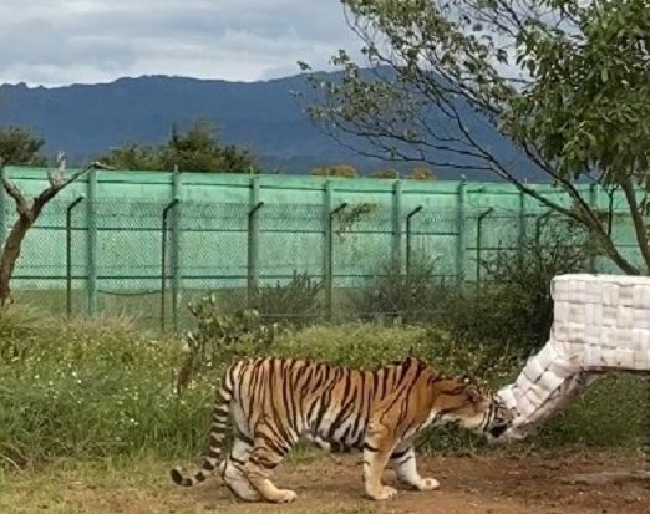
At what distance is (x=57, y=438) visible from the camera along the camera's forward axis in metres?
11.1

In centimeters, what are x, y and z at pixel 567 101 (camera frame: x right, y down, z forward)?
(182, -117, 1216)

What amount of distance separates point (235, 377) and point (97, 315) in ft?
29.3

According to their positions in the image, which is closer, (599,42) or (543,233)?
(599,42)

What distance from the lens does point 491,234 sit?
26.5 metres

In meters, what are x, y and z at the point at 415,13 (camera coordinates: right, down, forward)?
(1.08, -2.92, 19.48)

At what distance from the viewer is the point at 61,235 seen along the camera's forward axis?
23951mm

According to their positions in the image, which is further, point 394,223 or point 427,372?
point 394,223

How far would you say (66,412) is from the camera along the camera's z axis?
1133 centimetres

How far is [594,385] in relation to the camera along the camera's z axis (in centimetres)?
1402

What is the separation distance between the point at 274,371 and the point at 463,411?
127 cm

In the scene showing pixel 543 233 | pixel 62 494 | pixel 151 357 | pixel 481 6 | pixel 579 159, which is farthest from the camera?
pixel 543 233

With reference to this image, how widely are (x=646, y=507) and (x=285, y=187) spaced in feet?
53.6

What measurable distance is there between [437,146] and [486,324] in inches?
254

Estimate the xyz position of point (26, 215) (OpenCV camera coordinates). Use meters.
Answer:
(-2.85, -0.39, 15.75)

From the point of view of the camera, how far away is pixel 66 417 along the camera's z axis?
37.0 feet

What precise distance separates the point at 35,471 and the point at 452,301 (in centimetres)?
626

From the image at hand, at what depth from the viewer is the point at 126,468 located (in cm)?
1084

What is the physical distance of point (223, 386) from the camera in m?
10.3

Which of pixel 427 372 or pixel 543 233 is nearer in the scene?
pixel 427 372

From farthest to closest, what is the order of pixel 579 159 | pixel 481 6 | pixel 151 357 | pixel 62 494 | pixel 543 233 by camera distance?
pixel 543 233
pixel 481 6
pixel 151 357
pixel 579 159
pixel 62 494

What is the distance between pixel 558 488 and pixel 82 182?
47.4ft

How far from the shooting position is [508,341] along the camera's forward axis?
14.4m
